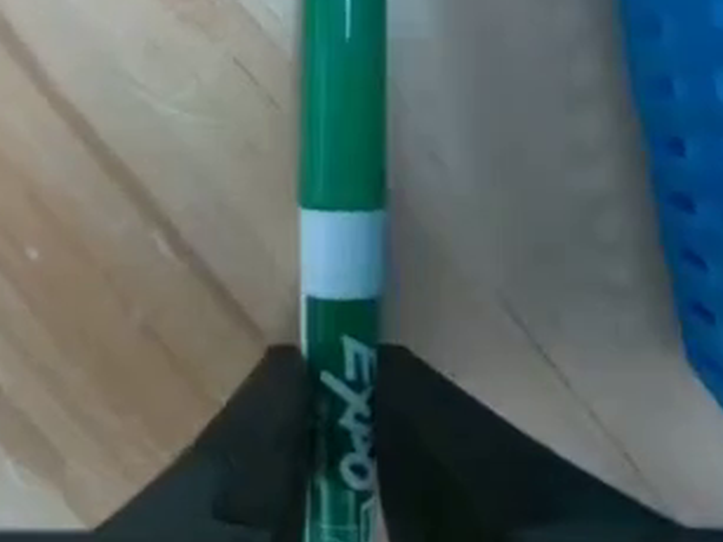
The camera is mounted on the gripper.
Which one is more in the foreground, the green marker located at (340, 166) or the point at (481, 484)? The point at (481, 484).
The point at (420, 481) or the point at (67, 430): which one is farther away from the camera? The point at (67, 430).
Camera-to-point at (163, 404) range? 11 centimetres.
Has the point at (170, 128) got more than 8 centimetres of space between it and the camera? Answer yes or no. Yes.
